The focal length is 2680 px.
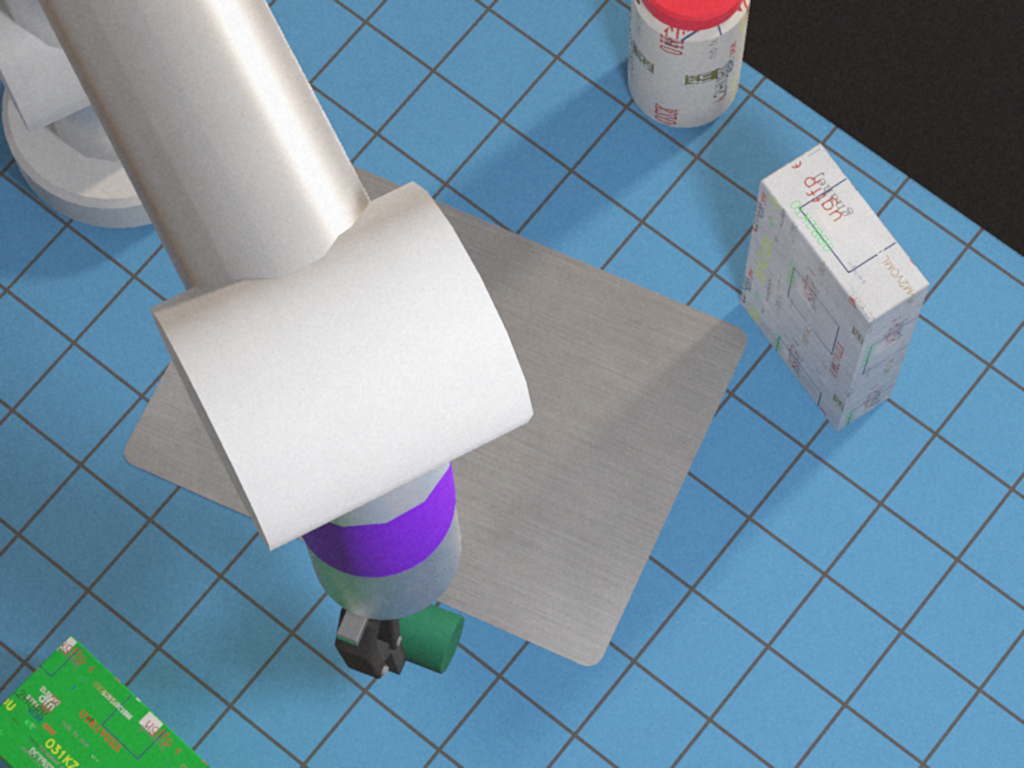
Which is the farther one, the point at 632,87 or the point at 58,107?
the point at 632,87

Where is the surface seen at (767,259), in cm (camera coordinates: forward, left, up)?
(137.0, -13.0, 6.4)

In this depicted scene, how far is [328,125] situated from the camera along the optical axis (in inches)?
38.07

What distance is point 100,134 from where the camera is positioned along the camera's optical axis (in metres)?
1.43

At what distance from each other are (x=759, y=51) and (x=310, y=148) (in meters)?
1.26

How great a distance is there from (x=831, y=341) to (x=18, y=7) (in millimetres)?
432

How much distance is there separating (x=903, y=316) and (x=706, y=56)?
193mm

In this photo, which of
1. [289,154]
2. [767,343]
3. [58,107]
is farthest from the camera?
[767,343]

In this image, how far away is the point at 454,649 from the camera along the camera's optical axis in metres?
1.27

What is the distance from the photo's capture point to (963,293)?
1.46 meters

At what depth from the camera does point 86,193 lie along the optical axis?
1.45 m

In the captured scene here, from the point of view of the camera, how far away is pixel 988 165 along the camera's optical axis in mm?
2046

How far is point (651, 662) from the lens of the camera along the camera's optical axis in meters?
1.39

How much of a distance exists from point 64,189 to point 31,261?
0.164ft

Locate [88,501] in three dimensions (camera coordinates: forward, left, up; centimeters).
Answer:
(142.9, 22.5, -6.3)

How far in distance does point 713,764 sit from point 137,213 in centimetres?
43.0

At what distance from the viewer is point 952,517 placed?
1.42 meters

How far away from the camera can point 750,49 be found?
2167mm

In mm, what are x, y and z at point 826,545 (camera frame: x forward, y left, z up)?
(1413, -166, -85)

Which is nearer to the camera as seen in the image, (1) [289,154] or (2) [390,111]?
(1) [289,154]

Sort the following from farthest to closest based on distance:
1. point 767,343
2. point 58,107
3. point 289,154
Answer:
point 767,343 → point 58,107 → point 289,154

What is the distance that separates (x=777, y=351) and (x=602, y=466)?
0.12m
